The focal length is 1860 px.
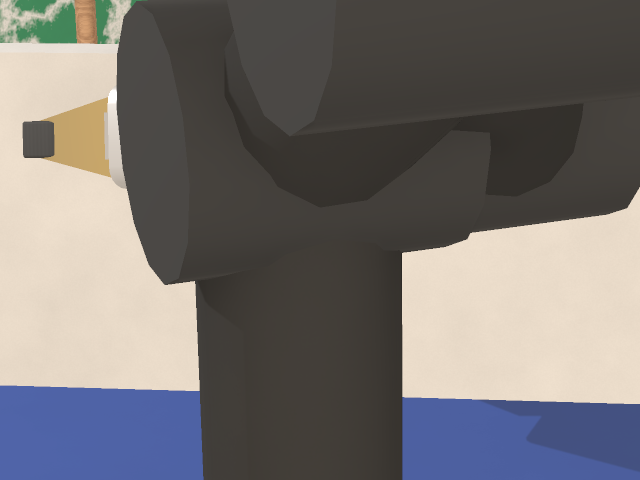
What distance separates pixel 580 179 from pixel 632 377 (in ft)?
0.895

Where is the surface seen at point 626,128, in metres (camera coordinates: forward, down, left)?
(0.668, -0.040, -0.110)

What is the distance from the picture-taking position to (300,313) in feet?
1.629

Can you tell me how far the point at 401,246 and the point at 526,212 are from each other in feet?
0.589

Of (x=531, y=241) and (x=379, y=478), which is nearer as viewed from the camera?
(x=379, y=478)

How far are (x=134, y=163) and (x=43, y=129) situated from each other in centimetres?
35.4

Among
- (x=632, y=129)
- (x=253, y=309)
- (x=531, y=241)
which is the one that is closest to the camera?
(x=253, y=309)

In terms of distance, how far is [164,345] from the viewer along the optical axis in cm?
94.3

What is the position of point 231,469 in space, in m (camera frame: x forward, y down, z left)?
(0.520, 0.064, 0.025)

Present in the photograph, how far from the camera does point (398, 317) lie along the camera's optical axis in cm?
51.7

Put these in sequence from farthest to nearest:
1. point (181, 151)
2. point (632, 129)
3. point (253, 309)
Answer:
point (632, 129), point (253, 309), point (181, 151)

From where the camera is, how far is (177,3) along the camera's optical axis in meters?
0.489

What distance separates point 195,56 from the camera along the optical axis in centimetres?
46.8

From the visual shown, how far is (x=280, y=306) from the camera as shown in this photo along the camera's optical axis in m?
0.496

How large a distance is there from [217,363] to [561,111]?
0.118m

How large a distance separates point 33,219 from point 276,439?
17.48 inches

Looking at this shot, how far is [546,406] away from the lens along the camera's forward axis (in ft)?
2.613

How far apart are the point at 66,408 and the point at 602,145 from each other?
273mm

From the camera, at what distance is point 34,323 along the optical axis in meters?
0.947

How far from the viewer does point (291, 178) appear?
0.464 m

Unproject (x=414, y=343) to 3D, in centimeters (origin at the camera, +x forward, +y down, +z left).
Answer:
(92.7, 5.1, -4.7)

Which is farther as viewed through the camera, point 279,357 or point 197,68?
point 279,357

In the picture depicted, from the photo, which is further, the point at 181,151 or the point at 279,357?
the point at 279,357
